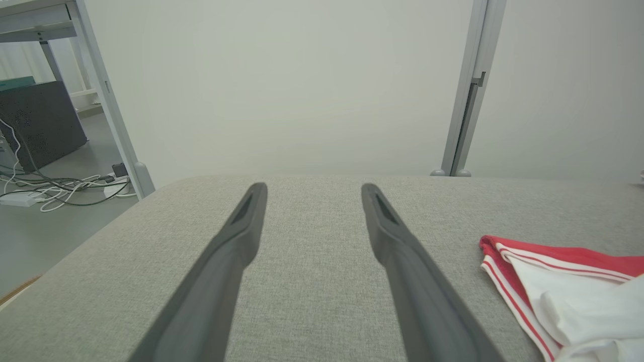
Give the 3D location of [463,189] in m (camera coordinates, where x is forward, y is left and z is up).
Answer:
(0.369, -0.214, -0.024)

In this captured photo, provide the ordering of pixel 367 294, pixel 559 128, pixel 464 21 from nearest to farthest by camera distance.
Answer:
pixel 367 294 < pixel 464 21 < pixel 559 128

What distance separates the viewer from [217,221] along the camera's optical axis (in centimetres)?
32.5

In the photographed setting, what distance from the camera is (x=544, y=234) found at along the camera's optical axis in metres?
0.27

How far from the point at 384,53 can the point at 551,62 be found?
392 millimetres

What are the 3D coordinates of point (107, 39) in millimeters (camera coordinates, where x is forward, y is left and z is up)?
(670, 612, 382)

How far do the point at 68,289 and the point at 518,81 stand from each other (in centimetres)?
88.9

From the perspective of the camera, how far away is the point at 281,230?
0.982 feet

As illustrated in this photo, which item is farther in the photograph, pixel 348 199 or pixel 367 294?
pixel 348 199

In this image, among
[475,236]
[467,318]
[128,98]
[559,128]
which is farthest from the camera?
[128,98]

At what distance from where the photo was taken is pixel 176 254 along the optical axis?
27.4 cm

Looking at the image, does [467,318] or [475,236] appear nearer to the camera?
[467,318]

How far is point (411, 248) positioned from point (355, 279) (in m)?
0.17

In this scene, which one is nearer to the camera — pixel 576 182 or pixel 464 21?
pixel 576 182

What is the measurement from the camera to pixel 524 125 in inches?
24.76

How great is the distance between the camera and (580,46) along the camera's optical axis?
0.53 m

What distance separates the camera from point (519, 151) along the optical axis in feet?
2.17

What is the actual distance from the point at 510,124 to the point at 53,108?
7.325ft

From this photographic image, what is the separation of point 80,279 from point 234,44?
1.942 feet

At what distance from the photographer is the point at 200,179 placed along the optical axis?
0.47 metres

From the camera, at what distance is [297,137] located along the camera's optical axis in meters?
0.73

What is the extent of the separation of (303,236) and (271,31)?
0.55 metres

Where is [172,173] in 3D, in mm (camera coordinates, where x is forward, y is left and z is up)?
(858, 525, -1)
